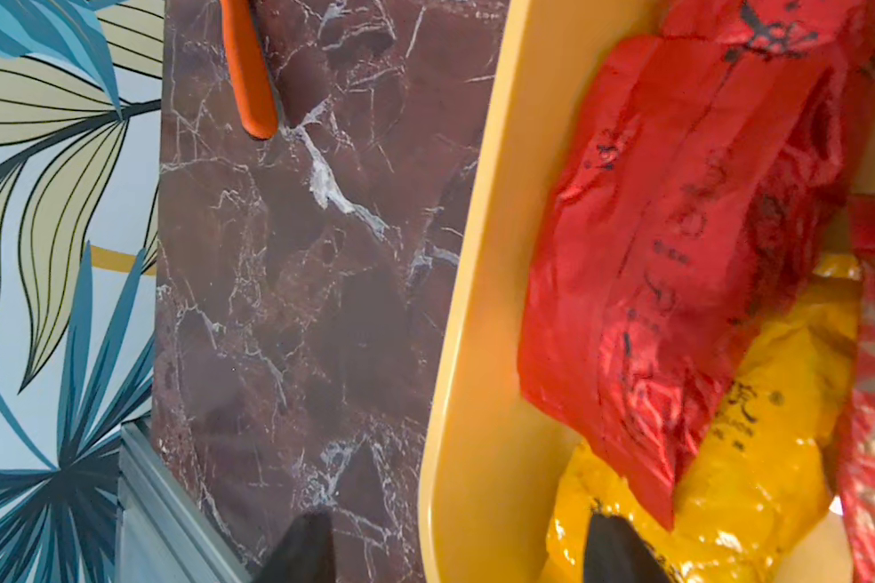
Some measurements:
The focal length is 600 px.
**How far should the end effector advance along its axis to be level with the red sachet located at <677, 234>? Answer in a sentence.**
Depth-wise, along the approach, the red sachet located at <677, 234> lies in front of the fingers by 0.047 meters.

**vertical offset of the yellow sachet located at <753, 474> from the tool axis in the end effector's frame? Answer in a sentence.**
The gripper's vertical error to the yellow sachet located at <753, 474>, expressed in its own frame, is 0.024 meters down.

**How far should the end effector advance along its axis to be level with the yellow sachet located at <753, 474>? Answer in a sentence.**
Depth-wise, along the approach, the yellow sachet located at <753, 474> lies in front of the fingers by 0.034 meters.

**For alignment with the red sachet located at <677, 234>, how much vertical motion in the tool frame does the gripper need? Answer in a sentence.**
The TCP, moving up or down in the tool frame to center on the red sachet located at <677, 234>, needs to go 0.027 meters up.

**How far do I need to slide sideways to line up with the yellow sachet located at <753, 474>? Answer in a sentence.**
The left-right offset of the yellow sachet located at <753, 474> with respect to the end effector is 0.067 meters to the right.

